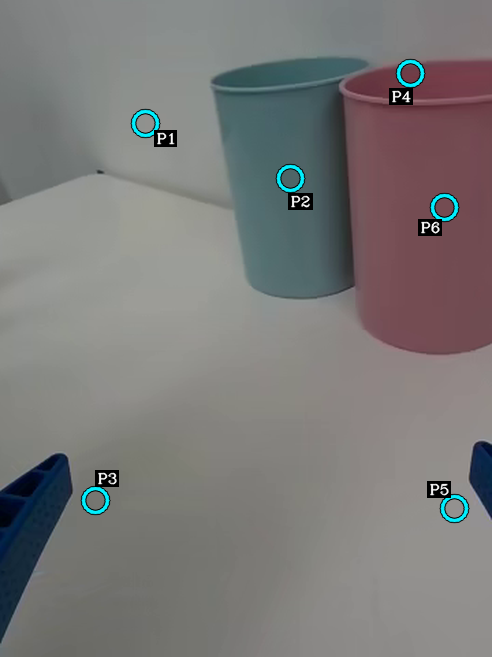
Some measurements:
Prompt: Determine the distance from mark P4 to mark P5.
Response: 37.8 cm

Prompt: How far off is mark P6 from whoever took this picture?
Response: 40.1 cm

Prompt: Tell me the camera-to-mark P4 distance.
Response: 48.1 cm

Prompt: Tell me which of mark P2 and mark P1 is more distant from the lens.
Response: Mark P1

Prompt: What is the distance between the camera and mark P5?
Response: 34.8 cm

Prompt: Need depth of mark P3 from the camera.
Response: 39.7 cm

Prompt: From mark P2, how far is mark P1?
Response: 48.9 cm

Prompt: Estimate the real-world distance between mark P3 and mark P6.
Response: 33.8 cm

